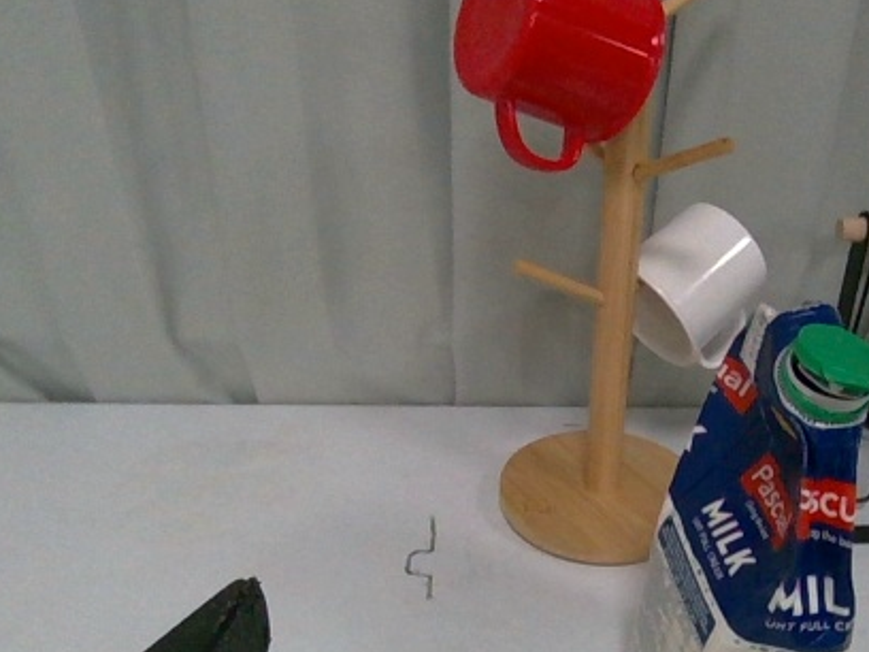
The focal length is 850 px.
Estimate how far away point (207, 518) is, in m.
0.526
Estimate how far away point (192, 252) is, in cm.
55.1
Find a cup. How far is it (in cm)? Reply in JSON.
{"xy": [556, 35], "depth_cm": 34.4}
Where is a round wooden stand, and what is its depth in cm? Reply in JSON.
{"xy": [567, 518], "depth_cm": 50.8}
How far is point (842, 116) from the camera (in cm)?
50.6
